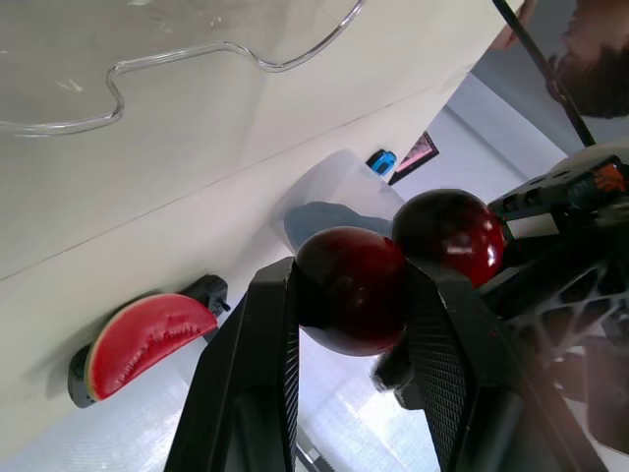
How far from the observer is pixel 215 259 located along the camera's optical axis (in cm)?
46.7

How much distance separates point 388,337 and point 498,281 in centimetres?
4.1

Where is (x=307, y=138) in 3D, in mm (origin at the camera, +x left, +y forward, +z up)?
(6, 387, 101)

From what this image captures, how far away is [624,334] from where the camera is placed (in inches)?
4.94

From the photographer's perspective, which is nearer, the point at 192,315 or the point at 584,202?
the point at 584,202

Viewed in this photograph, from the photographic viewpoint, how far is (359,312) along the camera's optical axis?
0.281 feet

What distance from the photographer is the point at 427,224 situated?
0.098 m

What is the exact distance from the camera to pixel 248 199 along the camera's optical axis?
1.313 ft

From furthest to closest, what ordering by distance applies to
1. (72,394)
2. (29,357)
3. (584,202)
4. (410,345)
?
1. (72,394)
2. (29,357)
3. (584,202)
4. (410,345)

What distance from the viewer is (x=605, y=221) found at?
110mm

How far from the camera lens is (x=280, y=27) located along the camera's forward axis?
0.765 feet

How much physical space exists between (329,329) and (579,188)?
8.8 cm

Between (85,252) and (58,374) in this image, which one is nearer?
(85,252)

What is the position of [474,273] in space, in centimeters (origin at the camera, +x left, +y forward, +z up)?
(-4.1, 9.7, -0.9)

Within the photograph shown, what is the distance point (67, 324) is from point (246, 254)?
25.2cm

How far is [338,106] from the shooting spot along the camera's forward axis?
384 millimetres

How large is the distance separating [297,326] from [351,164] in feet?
1.372

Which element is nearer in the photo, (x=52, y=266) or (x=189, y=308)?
(x=52, y=266)

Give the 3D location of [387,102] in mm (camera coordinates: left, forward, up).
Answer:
(-92, 477, 170)

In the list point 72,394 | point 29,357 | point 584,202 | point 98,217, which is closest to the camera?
point 584,202

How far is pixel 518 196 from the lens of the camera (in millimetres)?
131

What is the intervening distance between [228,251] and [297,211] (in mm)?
98

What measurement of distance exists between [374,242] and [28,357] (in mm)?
347
